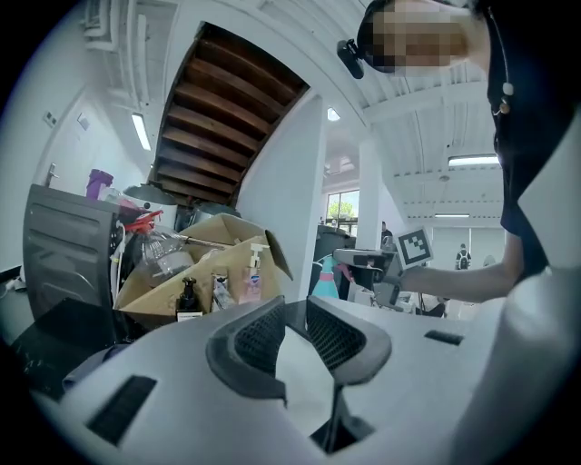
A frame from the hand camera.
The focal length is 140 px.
* **closest between point 201,241 and point 179,281:** point 179,281
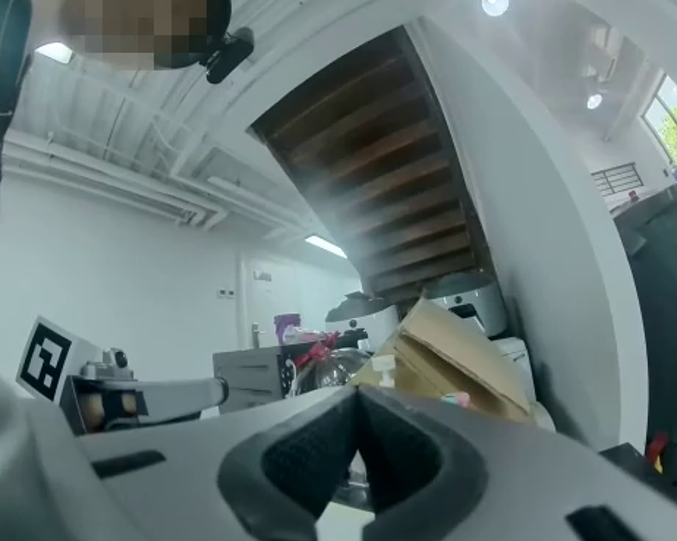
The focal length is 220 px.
* **closest between point 163,364 and point 437,97:** point 437,97
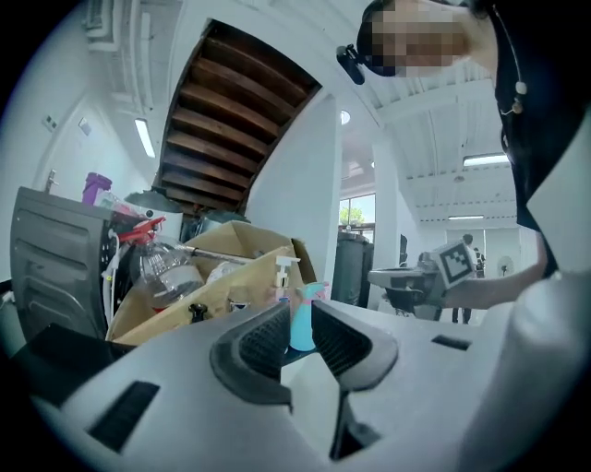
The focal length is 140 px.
* **closest between point 384,257 and point 331,225:** point 331,225
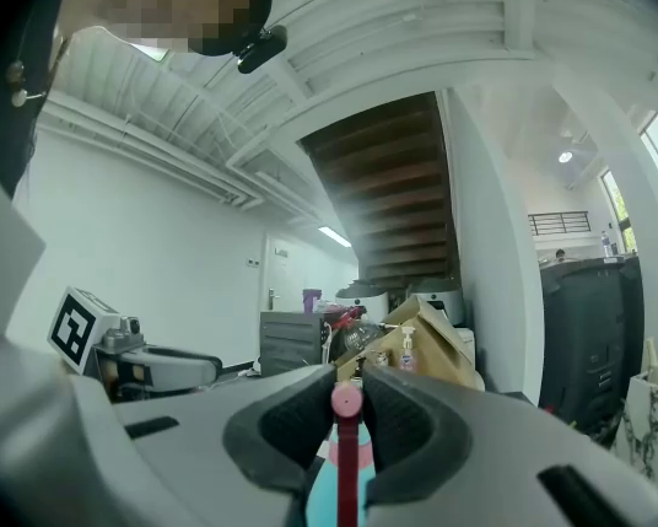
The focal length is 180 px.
* **closest between point 432,199 and point 392,269:** point 432,199
